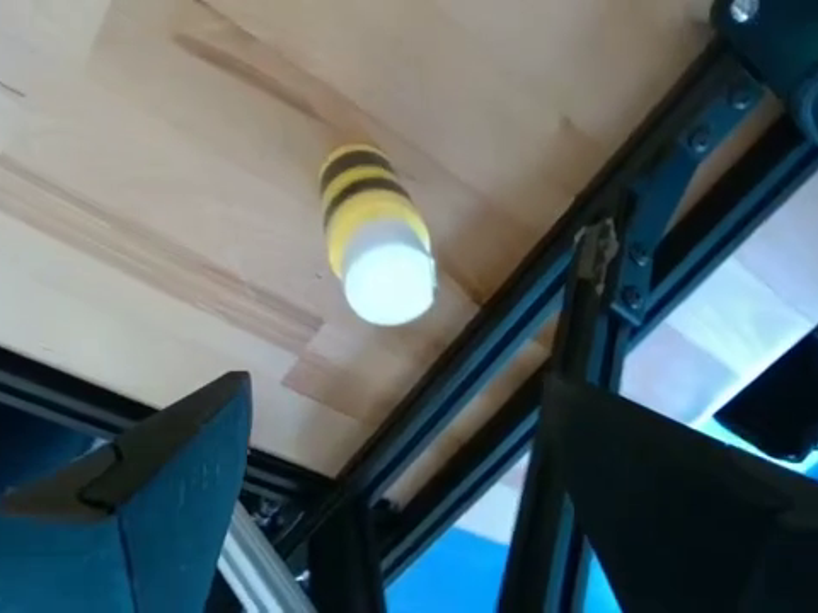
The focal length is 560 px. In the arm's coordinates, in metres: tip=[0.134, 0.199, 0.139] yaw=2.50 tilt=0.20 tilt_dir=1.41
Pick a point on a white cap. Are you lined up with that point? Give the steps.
White cap: at (387, 264)
Going straight down, the gripper lands at: (374, 273)
Error right in the image ≈ 0.003 m
Error up in the image ≈ 0.002 m
Image right, in the arm's axes = (cos(yaw), sin(yaw)) = (cos(2.50), sin(2.50)) = (-0.801, 0.598)
Image up, in the arm's axes = (-sin(yaw), cos(yaw)) = (-0.598, -0.801)
Move = error right × image right + error up × image up = 0.003 × (-0.801, 0.598) + 0.002 × (-0.598, -0.801) = (-0.004, 0.000) m
Target = tip + move = (0.134, 0.199) + (-0.004, 0.000) = (0.130, 0.199) m
Length of the move = √((-0.004)² + 0.000²) = 0.004 m
Lined up (within 0.02 m)? 0.004 < 0.02, so yes
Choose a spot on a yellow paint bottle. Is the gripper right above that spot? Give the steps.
Yellow paint bottle: at (377, 230)
Going straight down, the gripper lands at: (374, 273)
Error right in the image ≈ 0.002 m
Error up in the image ≈ 0.008 m
Image right, in the arm's axes = (cos(yaw), sin(yaw)) = (cos(2.50), sin(2.50)) = (-0.801, 0.598)
Image up, in the arm's axes = (-sin(yaw), cos(yaw)) = (-0.598, -0.801)
Move = error right × image right + error up × image up = 0.002 × (-0.801, 0.598) + 0.008 × (-0.598, -0.801) = (-0.006, -0.005) m
Target = tip + move = (0.134, 0.199) + (-0.006, -0.005) = (0.128, 0.194) m
Length of the move = √((-0.006)² + (-0.005)²) = 0.008 m
Lined up (within 0.02 m)? 0.008 < 0.02, so yes
